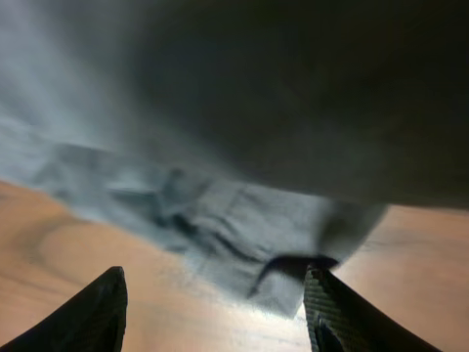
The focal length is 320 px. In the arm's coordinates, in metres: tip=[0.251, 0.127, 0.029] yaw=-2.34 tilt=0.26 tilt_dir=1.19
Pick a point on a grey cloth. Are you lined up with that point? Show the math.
Grey cloth: pixel (15, 113)
Spot straight below the gripper: (237, 210)
Error right in the image ≈ -0.096 m
Error up in the image ≈ 0.032 m
Image right, in the arm's axes = (cos(yaw), sin(yaw)) = (cos(-2.34), sin(-2.34)) = (-0.696, -0.718)
Image up, in the arm's axes = (-sin(yaw), cos(yaw)) = (0.718, -0.696)
Move = error right * image right + error up * image up = -0.096 * (-0.696, -0.718) + 0.032 * (0.718, -0.696) = (0.090, 0.047) m
Target = tip + move = (0.251, 0.127) + (0.090, 0.047) = (0.341, 0.174) m
Distance to move = sqrt(0.090^2 + 0.047^2) = 0.102 m
Lined up (within 0.02 m)? 0.102 >= 0.02, so no
